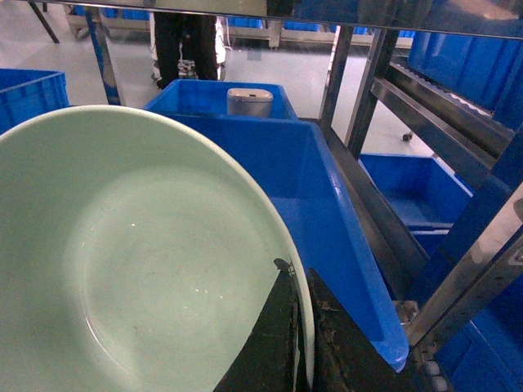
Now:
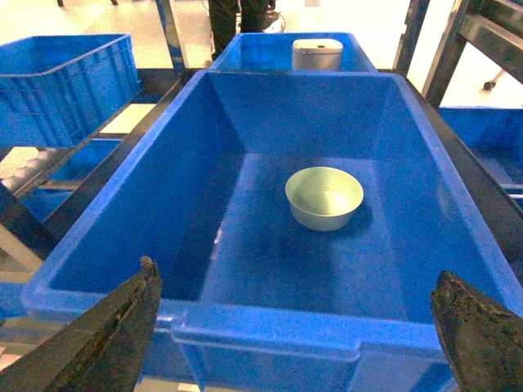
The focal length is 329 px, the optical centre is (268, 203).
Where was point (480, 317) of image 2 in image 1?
on the gripper
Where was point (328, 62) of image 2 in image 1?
[259, 109]
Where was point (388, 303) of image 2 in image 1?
hidden
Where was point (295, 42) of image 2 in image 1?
[229, 90]
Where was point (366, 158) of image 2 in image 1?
[291, 198]
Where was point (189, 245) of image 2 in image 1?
hidden
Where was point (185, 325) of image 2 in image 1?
hidden
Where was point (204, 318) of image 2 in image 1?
hidden
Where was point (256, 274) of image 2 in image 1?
hidden
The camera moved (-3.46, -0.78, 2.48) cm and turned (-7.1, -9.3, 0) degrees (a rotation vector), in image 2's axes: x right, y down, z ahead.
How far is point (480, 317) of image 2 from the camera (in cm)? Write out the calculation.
Match in image 1: it moves with the camera, so can't triangulate
Estimated depth ~ 7.9 cm
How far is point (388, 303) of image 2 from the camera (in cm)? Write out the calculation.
Match in image 1: hidden, so can't triangulate
Estimated depth ~ 41.8 cm
